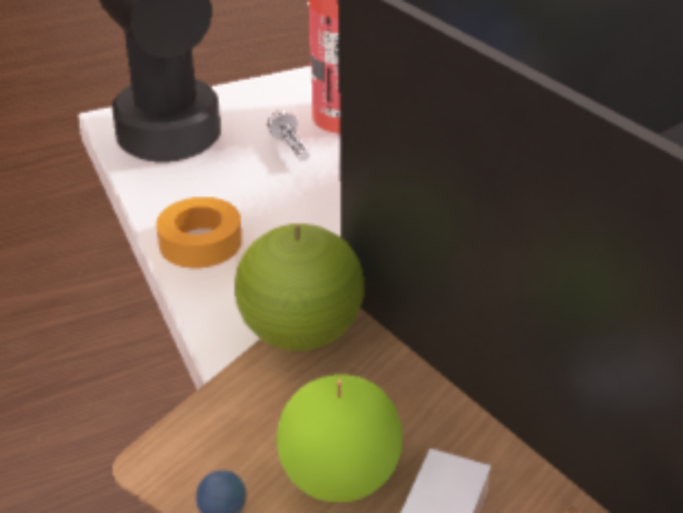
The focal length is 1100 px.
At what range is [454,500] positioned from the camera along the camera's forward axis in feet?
1.833

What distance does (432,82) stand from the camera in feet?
1.803

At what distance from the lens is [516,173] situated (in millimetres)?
524

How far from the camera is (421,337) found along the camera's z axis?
0.657 m

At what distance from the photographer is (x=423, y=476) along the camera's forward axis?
571 millimetres

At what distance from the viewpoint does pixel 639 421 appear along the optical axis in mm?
523

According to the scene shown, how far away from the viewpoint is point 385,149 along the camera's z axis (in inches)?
23.93

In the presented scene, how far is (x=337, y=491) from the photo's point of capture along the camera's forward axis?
555mm

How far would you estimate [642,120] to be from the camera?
83.2cm
